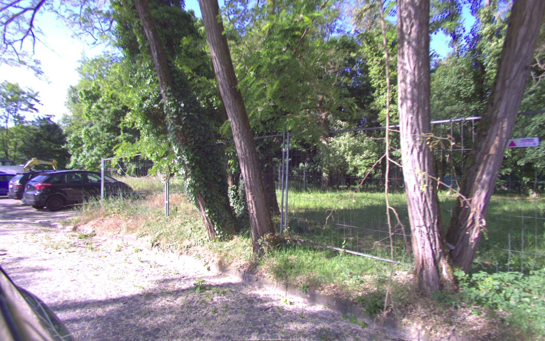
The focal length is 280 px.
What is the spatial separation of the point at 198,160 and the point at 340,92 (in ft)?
8.74

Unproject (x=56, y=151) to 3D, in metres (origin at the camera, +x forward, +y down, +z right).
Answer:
(49.50, -3.13, -37.05)

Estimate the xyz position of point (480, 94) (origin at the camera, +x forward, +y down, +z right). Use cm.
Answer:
(2104, -540, 1575)

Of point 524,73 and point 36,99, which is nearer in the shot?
point 524,73

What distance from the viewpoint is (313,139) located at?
4.31 meters

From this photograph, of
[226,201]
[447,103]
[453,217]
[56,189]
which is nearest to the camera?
[226,201]

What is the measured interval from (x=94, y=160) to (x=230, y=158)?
33583mm

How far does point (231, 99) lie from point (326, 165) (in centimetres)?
1956

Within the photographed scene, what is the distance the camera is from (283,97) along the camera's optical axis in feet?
11.8

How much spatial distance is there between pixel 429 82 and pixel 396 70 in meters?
0.41

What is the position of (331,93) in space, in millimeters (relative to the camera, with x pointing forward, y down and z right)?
(4012, -1042, 893)

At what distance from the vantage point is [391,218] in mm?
7663

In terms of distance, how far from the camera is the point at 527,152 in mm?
15814

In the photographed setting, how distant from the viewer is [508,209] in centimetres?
952

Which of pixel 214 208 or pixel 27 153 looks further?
pixel 27 153

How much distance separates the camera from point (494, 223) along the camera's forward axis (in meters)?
6.90

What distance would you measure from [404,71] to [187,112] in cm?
378

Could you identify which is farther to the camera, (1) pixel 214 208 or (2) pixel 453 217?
(1) pixel 214 208

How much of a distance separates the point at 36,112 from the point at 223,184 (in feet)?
181

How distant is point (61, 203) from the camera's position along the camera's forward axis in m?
12.0

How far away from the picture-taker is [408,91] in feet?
8.48

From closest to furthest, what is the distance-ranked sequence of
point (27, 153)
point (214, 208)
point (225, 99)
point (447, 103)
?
point (225, 99), point (214, 208), point (447, 103), point (27, 153)

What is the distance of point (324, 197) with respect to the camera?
14.9 meters
